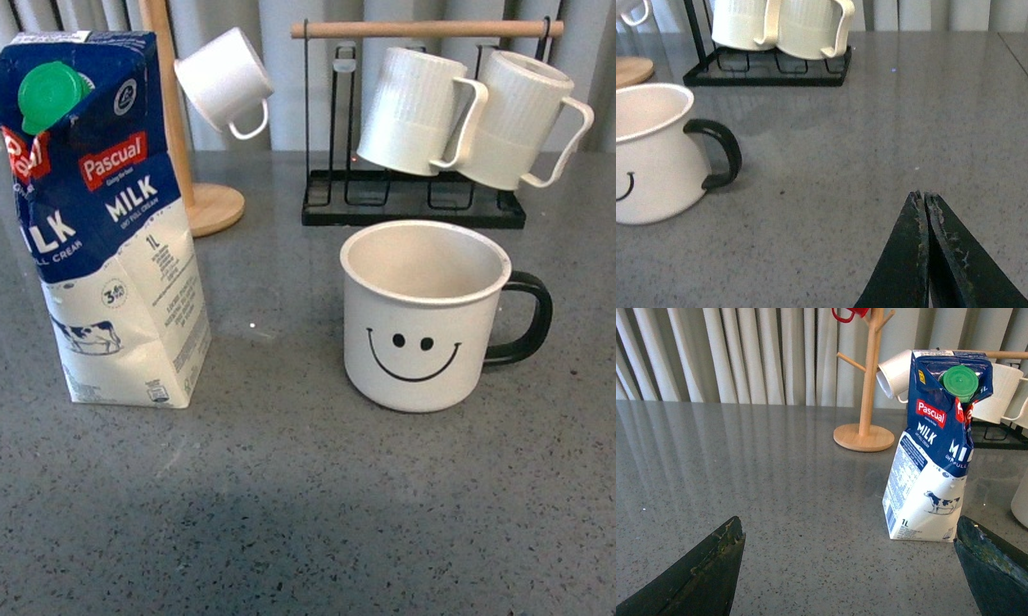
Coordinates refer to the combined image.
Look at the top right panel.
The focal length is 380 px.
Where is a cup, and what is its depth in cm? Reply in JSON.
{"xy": [641, 151], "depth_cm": 27.1}
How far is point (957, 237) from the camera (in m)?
0.08
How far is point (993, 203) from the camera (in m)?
0.33
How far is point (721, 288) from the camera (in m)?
0.26
